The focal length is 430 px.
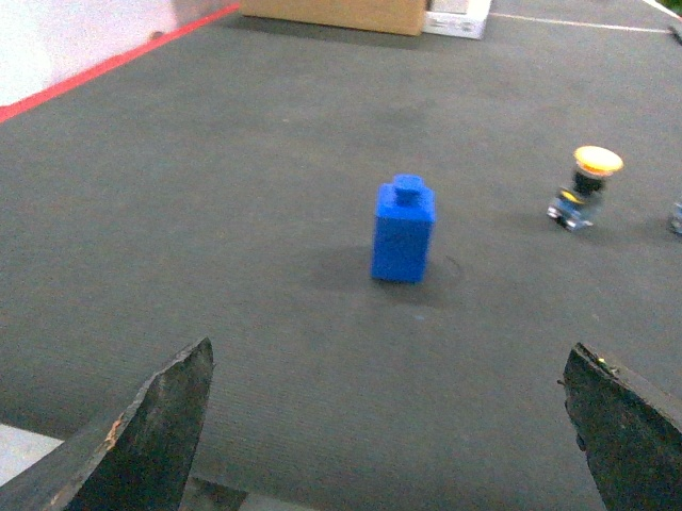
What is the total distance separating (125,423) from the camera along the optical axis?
70mm

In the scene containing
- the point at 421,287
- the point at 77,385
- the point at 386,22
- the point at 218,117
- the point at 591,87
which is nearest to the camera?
the point at 77,385

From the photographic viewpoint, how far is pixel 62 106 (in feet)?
2.104

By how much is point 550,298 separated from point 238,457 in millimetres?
284

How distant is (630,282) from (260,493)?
1.192 feet

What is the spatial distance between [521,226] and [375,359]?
236mm

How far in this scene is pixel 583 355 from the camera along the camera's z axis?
0.093 metres

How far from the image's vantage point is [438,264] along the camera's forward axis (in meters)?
0.405

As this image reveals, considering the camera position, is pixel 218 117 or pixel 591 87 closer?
pixel 218 117

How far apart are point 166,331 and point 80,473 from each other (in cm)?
29.6

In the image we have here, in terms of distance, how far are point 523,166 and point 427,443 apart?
409 mm

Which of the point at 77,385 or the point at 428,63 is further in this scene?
the point at 428,63

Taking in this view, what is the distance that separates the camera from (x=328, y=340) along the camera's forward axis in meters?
0.337

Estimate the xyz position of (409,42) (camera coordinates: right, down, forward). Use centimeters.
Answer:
(13.5, -51.4, 98.5)

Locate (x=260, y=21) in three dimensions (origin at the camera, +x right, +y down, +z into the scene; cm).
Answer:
(-22.3, -60.5, 106.1)

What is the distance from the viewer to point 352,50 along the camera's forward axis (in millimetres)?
923

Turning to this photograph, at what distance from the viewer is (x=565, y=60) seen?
3.123ft

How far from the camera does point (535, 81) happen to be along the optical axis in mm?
832

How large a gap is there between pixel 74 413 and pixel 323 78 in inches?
26.71

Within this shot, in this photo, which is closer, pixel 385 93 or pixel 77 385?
pixel 77 385

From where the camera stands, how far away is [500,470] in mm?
271

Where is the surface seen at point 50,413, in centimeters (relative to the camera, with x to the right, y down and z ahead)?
(-20.0, 9.9, 28.6)

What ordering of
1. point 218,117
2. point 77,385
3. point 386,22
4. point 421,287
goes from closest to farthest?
point 77,385 < point 421,287 < point 218,117 < point 386,22
